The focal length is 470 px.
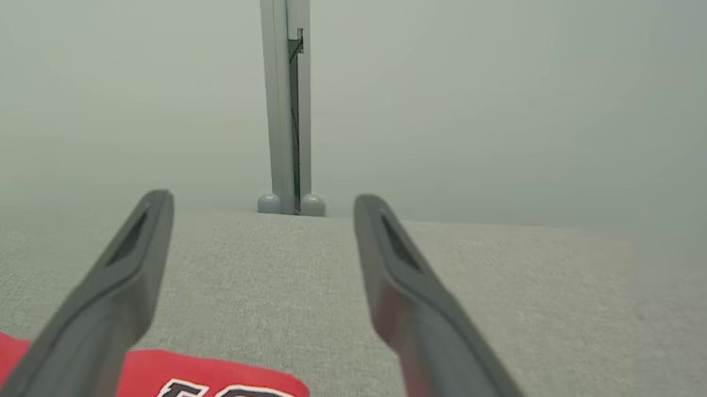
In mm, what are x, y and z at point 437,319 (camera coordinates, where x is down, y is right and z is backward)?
(19, 13, -78)

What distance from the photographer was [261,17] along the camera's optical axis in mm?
609

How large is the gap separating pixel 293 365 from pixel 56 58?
2.122 ft

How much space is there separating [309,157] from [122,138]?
12.17 inches

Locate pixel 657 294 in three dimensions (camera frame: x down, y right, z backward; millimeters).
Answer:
(66, 208, -358)

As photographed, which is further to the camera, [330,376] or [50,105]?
[50,105]

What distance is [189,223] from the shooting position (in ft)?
1.373

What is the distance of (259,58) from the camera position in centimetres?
63.4

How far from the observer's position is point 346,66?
63.8cm

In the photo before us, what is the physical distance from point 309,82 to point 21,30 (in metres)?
0.457

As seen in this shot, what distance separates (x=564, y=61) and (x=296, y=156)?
381 mm

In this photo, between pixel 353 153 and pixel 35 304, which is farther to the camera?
pixel 353 153

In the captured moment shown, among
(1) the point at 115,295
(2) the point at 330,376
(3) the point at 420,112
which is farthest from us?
(3) the point at 420,112

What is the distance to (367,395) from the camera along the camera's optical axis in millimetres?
254

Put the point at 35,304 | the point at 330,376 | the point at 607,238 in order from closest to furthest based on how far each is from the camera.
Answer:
the point at 330,376
the point at 35,304
the point at 607,238

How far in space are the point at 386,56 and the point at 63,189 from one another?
597 mm

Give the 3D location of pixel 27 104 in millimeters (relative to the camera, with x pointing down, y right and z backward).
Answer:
(-157, -537, -673)

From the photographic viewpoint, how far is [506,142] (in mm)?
680

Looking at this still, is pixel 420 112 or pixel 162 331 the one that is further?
pixel 420 112

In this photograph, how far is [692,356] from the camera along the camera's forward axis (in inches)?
11.91

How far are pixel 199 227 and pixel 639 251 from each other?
370mm

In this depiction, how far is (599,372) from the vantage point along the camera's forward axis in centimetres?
28.6

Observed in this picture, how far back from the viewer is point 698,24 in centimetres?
60.2
